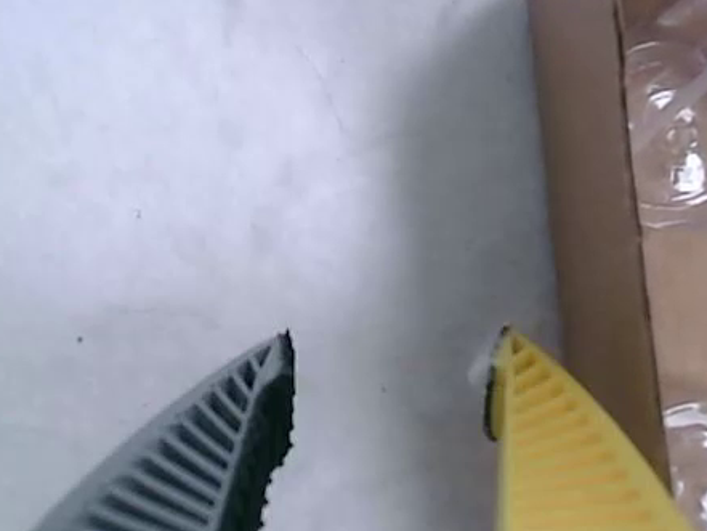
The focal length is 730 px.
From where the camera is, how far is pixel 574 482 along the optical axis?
9.2 cm

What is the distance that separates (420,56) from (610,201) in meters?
0.061

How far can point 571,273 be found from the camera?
0.476ft

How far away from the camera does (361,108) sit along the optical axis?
15.9cm

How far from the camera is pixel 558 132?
14.4 cm

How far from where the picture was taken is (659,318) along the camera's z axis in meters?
0.155

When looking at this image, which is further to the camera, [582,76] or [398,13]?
[398,13]

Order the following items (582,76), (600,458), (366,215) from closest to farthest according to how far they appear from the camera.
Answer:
(600,458)
(582,76)
(366,215)

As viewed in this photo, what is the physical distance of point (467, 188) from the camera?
6.29 inches

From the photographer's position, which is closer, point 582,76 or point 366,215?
point 582,76

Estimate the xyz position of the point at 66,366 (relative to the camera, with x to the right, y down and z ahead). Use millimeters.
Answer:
(-62, 22, 157)

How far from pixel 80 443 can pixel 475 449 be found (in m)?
0.085

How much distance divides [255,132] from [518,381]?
7.9cm

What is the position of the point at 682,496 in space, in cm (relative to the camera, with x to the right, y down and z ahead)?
(6.7, 4.7, 15.3)

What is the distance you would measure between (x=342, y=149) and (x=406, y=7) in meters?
0.035

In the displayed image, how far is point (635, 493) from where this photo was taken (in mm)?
90

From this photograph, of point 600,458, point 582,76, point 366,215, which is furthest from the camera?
point 366,215

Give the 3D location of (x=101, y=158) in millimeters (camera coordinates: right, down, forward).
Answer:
(-55, -23, 157)

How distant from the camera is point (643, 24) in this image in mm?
158

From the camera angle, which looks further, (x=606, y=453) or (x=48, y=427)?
(x=48, y=427)

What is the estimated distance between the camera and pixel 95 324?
15.7 centimetres

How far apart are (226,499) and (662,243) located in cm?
10.9

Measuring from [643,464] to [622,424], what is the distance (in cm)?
1.8
